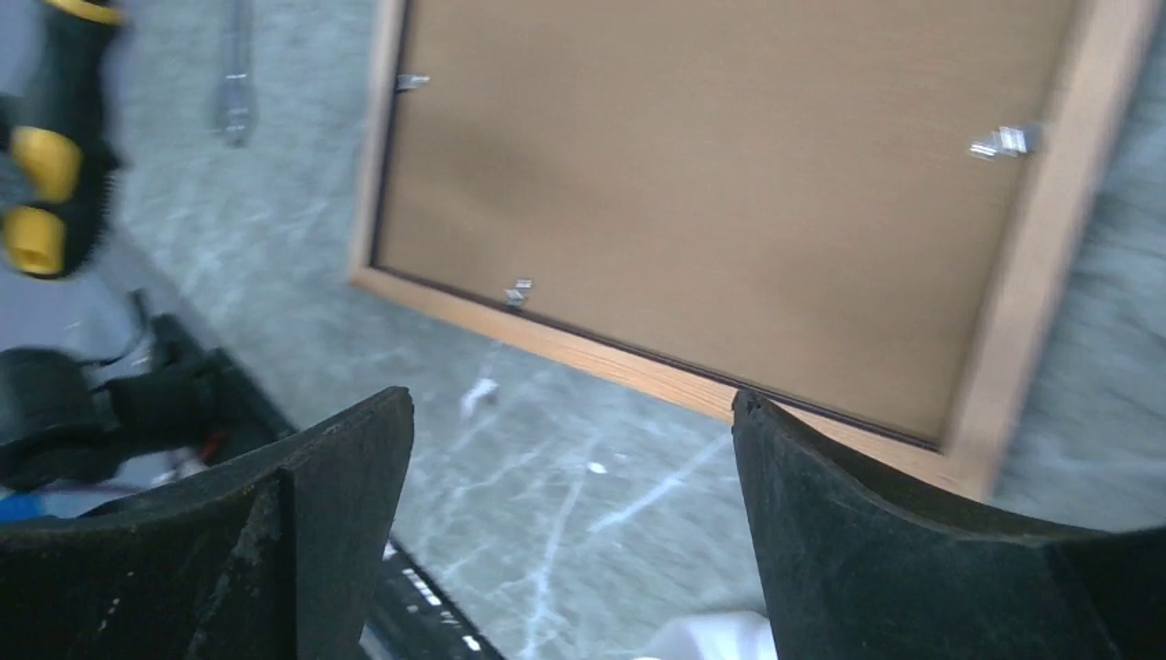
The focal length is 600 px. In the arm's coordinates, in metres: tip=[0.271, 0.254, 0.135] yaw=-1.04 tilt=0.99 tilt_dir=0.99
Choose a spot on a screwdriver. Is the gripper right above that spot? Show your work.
Screwdriver: pixel (54, 143)
Spot straight below the gripper: (734, 368)
Gap right in the picture ≈ -0.148 m
Gap up in the picture ≈ 0.073 m
Picture right, in the arm's axes = (cos(yaw), sin(yaw)) = (cos(-1.04), sin(-1.04)) = (0.506, -0.862)
Picture up, in the arm's axes = (-sin(yaw), cos(yaw)) = (0.862, 0.506)
Move = gap right × picture right + gap up × picture up = -0.148 × (0.506, -0.862) + 0.073 × (0.862, 0.506) = (-0.012, 0.165) m
Target = tip + move = (0.271, 0.254) + (-0.012, 0.165) = (0.259, 0.419) m
Distance to move = √((-0.012)² + 0.165²) = 0.165 m
Lined up (within 0.02 m)? 0.165 ≥ 0.02, so no
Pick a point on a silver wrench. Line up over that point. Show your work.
Silver wrench: pixel (237, 116)
Spot straight below the gripper: (734, 368)
Gap right in the picture ≈ -0.392 m
Gap up in the picture ≈ 0.171 m
Picture right, in the arm's axes = (cos(yaw), sin(yaw)) = (cos(-1.04), sin(-1.04)) = (0.506, -0.862)
Picture up, in the arm's axes = (-sin(yaw), cos(yaw)) = (0.862, 0.506)
Move = gap right × picture right + gap up × picture up = -0.392 × (0.506, -0.862) + 0.171 × (0.862, 0.506) = (-0.051, 0.424) m
Target = tip + move = (0.271, 0.254) + (-0.051, 0.424) = (0.220, 0.678) m
Distance to move = √((-0.051)² + 0.424²) = 0.427 m
Lined up to begin with (within 0.02 m)? 0.427 ≥ 0.02, so no
